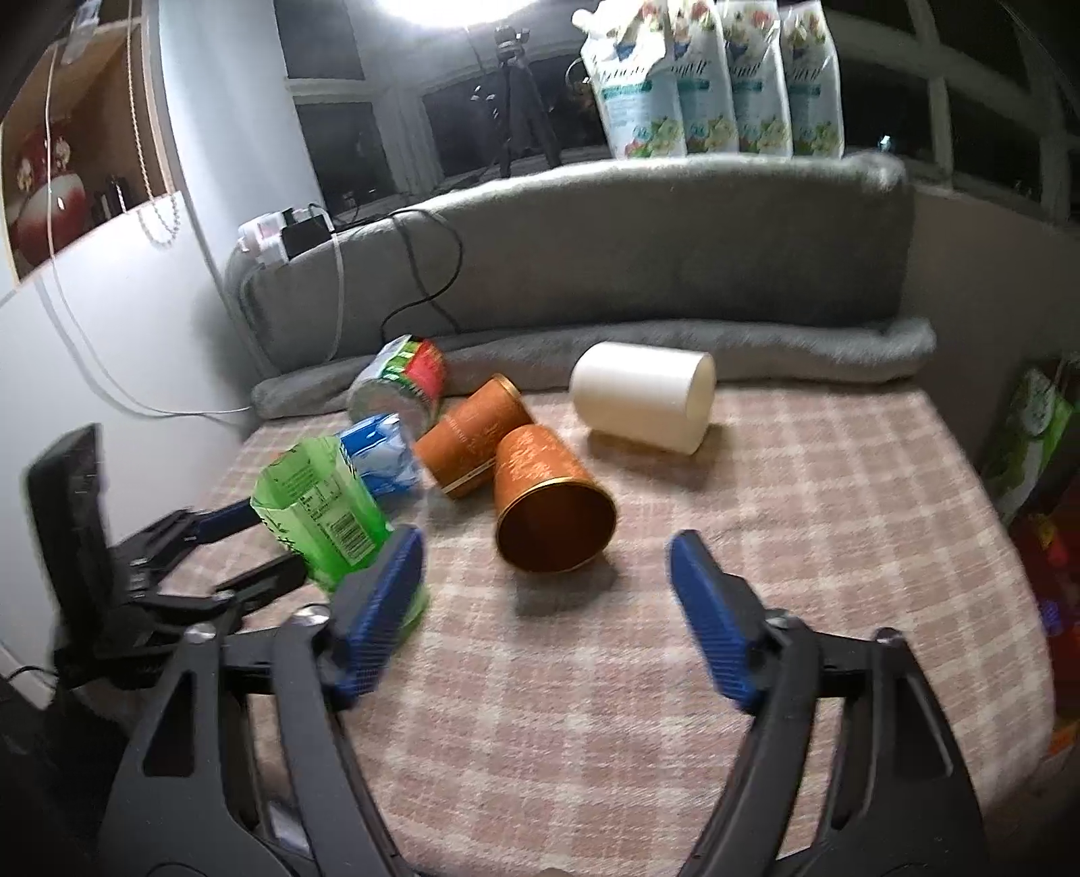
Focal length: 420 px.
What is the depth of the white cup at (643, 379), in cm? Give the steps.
True size ≈ 6.9 cm
Edge pixels: (633, 440), (649, 346)
Size in pixels = √((649 - 633)² + (440 - 346)²) = 95 px
Depth = focal length × true size / size in pixels = 420 × 6.9 / 95 = 30.5 cm
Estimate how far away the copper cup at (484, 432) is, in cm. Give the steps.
True size ≈ 8.2 cm
Edge pixels: (432, 474), (523, 403)
Size in pixels = √((523 - 432)² + (474 - 403)²) = 115 px
Depth = focal length × true size / size in pixels = 420 × 8.2 / 115 = 29.9 cm
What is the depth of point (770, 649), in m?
0.066
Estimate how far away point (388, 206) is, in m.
0.877
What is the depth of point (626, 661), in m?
0.191
